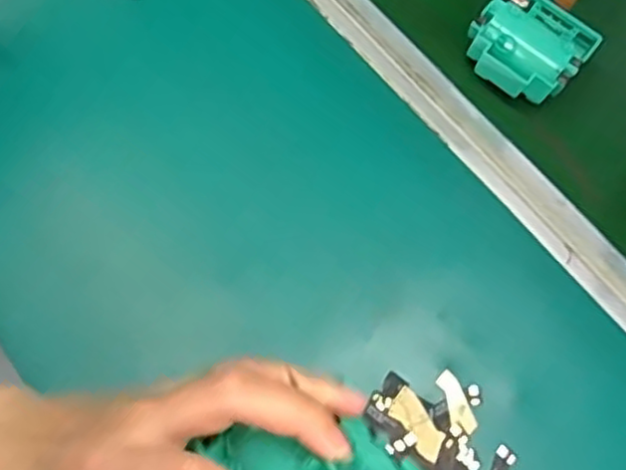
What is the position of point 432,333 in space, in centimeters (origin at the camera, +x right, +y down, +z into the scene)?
(7.1, 5.7, 42.1)

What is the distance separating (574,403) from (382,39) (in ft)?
0.870

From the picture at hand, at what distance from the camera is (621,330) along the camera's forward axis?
0.437 m

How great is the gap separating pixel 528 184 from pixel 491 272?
0.071 meters

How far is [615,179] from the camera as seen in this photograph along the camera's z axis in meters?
0.484

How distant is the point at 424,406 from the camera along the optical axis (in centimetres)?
40.7

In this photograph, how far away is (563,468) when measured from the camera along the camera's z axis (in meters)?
0.407

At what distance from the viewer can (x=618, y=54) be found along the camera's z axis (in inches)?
19.93

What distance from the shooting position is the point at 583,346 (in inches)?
16.88

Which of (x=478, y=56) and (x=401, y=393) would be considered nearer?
(x=401, y=393)

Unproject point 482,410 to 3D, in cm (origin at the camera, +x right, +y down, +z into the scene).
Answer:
(9.7, 10.0, 41.2)

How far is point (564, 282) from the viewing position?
1.443 ft

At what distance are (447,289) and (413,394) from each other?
6.7cm

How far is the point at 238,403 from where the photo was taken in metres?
0.255

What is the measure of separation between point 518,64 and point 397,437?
9.82 inches

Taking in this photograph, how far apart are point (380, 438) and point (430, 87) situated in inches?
10.28

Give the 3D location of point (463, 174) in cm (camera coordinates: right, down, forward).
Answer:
(9.8, -4.1, 45.4)

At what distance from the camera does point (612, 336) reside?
434mm
